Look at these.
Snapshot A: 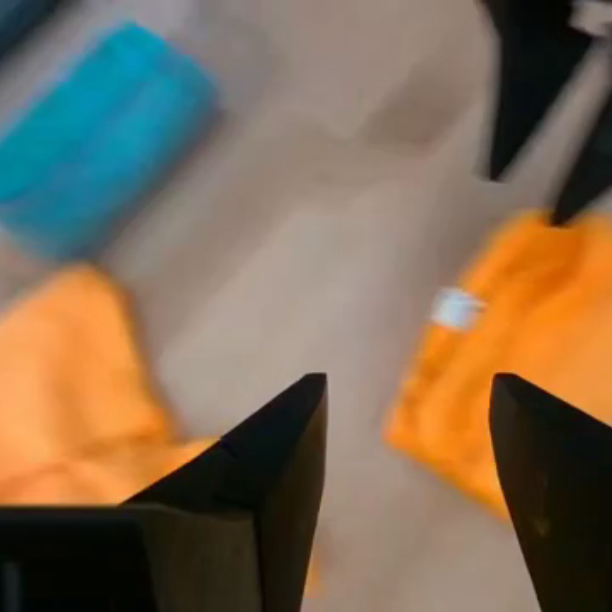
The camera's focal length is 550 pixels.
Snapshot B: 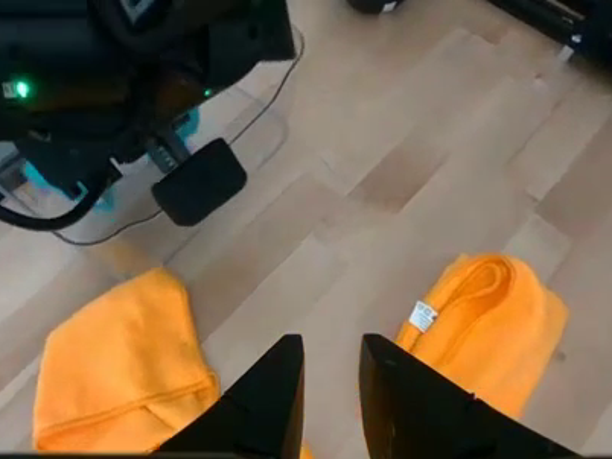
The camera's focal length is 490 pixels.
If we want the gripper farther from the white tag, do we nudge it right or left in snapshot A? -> left
